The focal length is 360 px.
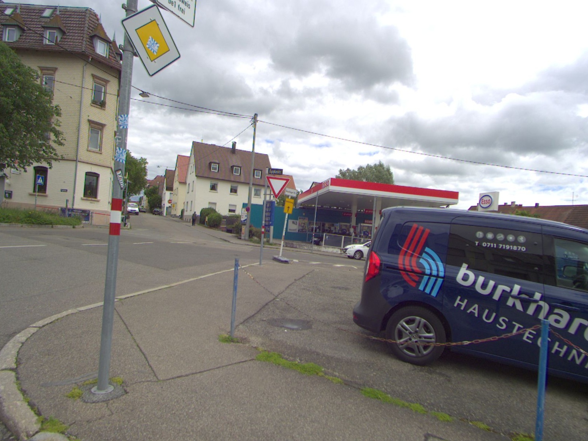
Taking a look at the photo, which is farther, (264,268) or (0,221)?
(0,221)

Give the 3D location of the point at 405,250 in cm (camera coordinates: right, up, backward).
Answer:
(130, -34, -428)

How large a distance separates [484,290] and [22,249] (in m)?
10.4

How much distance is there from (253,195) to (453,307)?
5270 centimetres

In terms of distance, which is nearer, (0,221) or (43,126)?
(0,221)

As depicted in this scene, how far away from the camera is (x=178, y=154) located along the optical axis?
7479 centimetres

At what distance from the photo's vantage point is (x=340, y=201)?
124ft

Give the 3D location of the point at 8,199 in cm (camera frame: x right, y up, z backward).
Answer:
(-2089, 147, -2621)

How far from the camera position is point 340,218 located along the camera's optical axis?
43.8 metres

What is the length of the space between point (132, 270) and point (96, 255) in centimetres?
228

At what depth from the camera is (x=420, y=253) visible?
4.23 meters

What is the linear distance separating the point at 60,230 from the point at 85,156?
1296 cm

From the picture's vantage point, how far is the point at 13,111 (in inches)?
690

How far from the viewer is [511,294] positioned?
3.80 meters

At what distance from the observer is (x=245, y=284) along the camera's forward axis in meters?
7.56

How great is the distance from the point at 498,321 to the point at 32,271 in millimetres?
7647

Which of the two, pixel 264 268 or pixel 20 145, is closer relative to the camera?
pixel 264 268

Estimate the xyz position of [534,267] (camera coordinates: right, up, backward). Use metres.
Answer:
(2.56, -0.48, -3.89)

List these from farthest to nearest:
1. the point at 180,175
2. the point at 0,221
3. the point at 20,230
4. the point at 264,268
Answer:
the point at 180,175 → the point at 0,221 → the point at 20,230 → the point at 264,268

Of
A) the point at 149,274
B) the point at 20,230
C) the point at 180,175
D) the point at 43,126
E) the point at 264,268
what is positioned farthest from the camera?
the point at 180,175

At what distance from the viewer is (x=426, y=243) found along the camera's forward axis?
423cm

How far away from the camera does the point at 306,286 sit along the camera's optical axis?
27.6 ft

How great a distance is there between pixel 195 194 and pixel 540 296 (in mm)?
51456
